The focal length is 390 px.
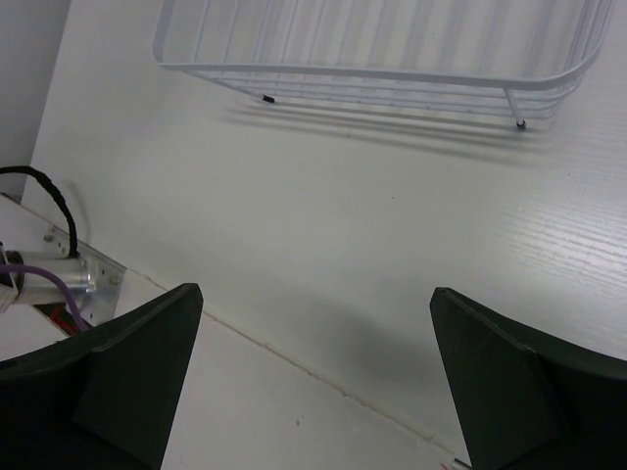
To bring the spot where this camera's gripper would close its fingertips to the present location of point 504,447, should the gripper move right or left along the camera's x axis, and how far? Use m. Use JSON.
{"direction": "right", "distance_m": 0.047}

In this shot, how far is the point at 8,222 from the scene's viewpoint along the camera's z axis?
636 mm

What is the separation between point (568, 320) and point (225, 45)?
411mm

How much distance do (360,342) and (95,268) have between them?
37.3cm

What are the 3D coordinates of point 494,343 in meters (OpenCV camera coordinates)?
(0.044, 0.026, 0.097)

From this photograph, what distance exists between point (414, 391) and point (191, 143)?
1.134 ft

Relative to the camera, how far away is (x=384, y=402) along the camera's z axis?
294 mm

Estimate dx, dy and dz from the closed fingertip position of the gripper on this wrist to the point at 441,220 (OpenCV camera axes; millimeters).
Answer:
(93, -36, 139)

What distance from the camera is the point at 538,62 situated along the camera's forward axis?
26.4 centimetres

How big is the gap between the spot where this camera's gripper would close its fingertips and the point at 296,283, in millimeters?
199

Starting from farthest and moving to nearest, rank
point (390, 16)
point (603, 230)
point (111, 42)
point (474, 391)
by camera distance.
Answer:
point (111, 42), point (390, 16), point (603, 230), point (474, 391)

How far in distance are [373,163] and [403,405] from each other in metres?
0.192

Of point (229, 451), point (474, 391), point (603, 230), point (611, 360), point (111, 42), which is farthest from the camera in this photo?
point (111, 42)

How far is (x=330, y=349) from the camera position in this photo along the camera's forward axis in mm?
321

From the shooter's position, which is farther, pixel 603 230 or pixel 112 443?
pixel 603 230

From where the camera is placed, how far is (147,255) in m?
0.455

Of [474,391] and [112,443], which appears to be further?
[474,391]

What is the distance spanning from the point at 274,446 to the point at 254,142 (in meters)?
0.286

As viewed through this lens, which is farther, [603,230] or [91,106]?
[91,106]

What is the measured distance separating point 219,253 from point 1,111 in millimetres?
575

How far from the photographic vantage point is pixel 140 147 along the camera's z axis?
48.4 cm

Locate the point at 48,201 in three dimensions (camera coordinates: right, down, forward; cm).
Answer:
(-42.1, -6.0, 59.0)

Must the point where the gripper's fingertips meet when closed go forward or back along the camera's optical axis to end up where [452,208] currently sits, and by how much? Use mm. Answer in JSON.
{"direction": "forward", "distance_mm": 136}

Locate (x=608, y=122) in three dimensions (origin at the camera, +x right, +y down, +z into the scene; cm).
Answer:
(18.2, -7.4, 24.1)

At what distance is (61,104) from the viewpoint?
23.65 inches

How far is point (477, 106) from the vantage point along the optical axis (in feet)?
0.926

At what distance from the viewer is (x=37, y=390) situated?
0.209 feet
